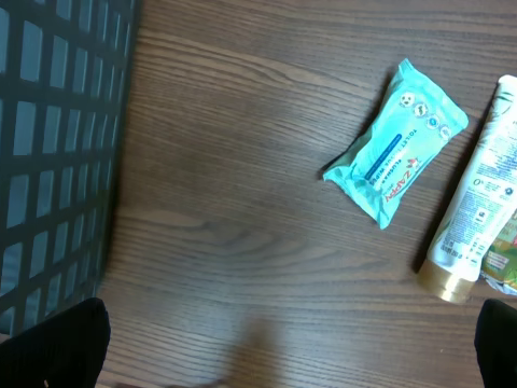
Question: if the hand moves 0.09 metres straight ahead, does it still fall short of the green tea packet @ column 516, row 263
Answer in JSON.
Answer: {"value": true}

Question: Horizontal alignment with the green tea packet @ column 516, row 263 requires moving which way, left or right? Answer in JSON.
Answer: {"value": "right"}

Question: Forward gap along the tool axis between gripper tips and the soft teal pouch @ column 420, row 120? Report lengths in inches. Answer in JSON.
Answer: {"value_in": 9.1}

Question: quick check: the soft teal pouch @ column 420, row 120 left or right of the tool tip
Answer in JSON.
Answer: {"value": "right"}

